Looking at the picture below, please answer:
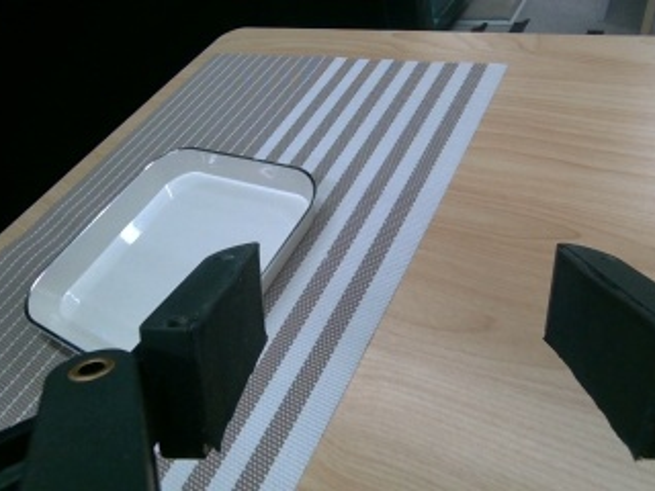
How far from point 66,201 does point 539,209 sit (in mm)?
352

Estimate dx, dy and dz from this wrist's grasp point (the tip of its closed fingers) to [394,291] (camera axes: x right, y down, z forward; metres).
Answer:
(0.015, 0.017, 0.115)

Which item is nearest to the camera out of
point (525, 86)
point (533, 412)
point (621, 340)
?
point (621, 340)

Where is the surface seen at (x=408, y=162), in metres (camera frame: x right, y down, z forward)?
(0.052, -0.053, 0.280)

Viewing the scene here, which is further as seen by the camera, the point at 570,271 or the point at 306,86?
the point at 306,86

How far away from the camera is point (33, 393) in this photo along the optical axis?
26.0 cm

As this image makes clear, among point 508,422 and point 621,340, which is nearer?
point 621,340

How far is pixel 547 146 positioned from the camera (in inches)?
9.97

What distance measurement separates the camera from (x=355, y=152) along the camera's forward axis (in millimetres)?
303

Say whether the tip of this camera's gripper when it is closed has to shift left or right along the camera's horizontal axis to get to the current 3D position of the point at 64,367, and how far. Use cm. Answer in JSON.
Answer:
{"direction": "left", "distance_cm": 5.8}

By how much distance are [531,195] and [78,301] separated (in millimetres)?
282

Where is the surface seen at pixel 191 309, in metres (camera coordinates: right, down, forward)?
(-0.021, 0.010, 0.072)

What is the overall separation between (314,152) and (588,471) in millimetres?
243

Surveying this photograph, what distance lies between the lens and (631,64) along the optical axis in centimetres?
27.4

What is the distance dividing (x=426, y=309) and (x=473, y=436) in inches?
2.43

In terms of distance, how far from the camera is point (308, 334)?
0.744 feet

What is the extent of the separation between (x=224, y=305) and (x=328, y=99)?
0.990 ft

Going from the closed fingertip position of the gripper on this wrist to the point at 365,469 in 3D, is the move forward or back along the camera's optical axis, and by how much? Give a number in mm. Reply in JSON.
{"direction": "forward", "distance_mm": 69}

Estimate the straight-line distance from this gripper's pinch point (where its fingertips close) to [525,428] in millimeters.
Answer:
105

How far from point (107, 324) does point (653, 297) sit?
278 mm

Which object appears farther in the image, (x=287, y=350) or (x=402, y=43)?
(x=402, y=43)

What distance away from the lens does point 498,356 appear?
0.619 ft

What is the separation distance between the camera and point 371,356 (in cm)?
20.9

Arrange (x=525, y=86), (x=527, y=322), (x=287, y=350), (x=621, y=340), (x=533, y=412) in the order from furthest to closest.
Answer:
1. (x=525, y=86)
2. (x=287, y=350)
3. (x=527, y=322)
4. (x=533, y=412)
5. (x=621, y=340)

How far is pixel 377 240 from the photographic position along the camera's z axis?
9.81 inches

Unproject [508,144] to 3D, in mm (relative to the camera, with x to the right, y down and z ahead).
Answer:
(111, -62, 264)

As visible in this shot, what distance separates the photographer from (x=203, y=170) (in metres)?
0.335
